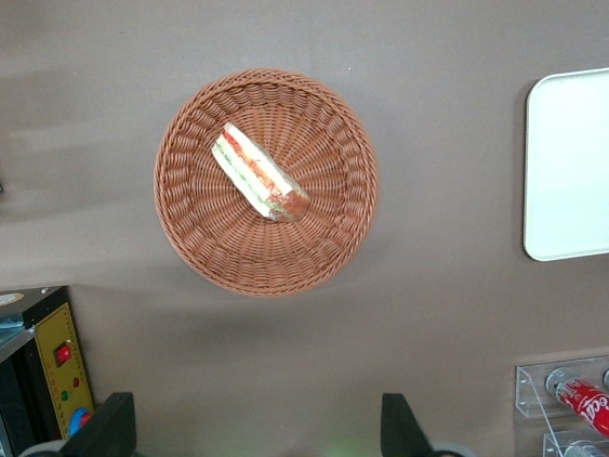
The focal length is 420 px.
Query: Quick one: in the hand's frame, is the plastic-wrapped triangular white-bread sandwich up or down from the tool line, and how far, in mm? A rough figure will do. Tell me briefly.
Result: I'd say 78 mm up.
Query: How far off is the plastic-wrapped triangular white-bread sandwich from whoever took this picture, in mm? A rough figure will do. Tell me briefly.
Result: It's roughly 481 mm from the lens.
